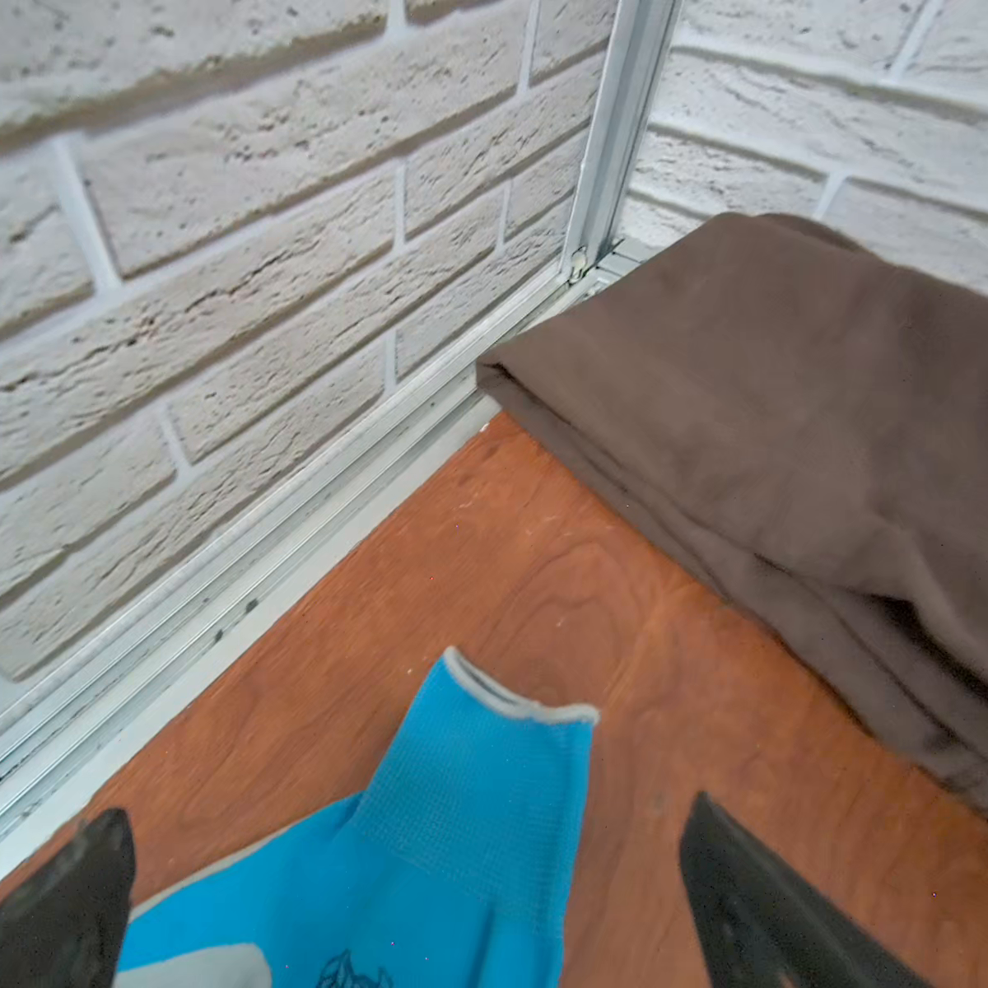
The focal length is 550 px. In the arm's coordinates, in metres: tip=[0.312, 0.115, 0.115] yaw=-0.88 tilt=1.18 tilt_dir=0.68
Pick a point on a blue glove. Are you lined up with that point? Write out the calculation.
Blue glove: at (488, 752)
Going straight down, the gripper lands at: (404, 905)
Error right in the picture ≈ 0.029 m
Error up in the picture ≈ 0.043 m
Picture right, in the arm's axes = (cos(yaw), sin(yaw)) = (cos(-0.88), sin(-0.88)) = (0.637, -0.771)
Picture up, in the arm's axes = (-sin(yaw), cos(yaw)) = (0.771, 0.637)
Move = error right · picture right + error up · picture up = 0.029 · (0.637, -0.771) + 0.043 · (0.771, 0.637) = (0.052, 0.005) m
Target = tip + move = (0.312, 0.115) + (0.052, 0.005) = (0.364, 0.120) m
Distance to move = √(0.052² + 0.005²) = 0.052 m
Lined up (within 0.02 m)? 0.052 ≥ 0.02, so no
